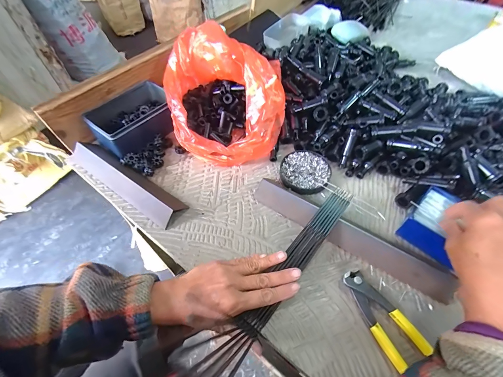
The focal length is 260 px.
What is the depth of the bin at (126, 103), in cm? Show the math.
Opposite edges: (91, 132), (164, 91)
Physical span ≈ 15.5 cm
Span in the image = √((164 − 91)² + (132 − 91)²) = 84 px
Depth = focal length × physical span ÷ span in the image = 260 × 15.5 ÷ 84 = 48.0 cm
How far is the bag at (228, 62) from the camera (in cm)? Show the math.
Opposite edges: (214, 20), (215, 165)
Physical span ≈ 25.1 cm
Span in the image = √((215 − 214)² + (165 − 20)²) = 145 px
Depth = focal length × physical span ÷ span in the image = 260 × 25.1 ÷ 145 = 45.0 cm
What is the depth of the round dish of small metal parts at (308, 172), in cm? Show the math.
Opposite edges: (279, 172), (331, 172)
Physical span ≈ 8.8 cm
Span in the image = 331 − 279 = 52 px
Depth = focal length × physical span ÷ span in the image = 260 × 8.8 ÷ 52 = 44.0 cm
